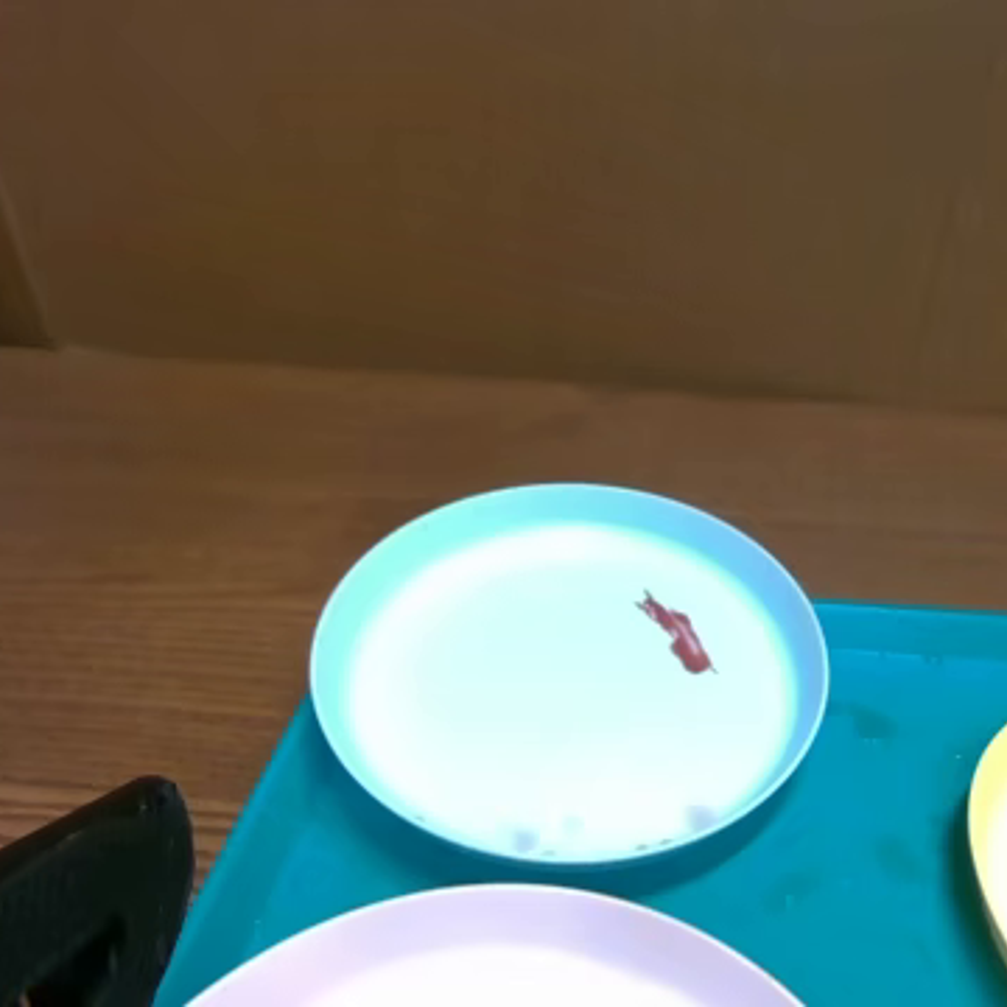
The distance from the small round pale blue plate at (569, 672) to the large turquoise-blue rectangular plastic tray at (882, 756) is 11.9 cm.
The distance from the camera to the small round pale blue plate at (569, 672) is 34.7 cm.
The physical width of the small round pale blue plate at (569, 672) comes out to 18.2 cm.
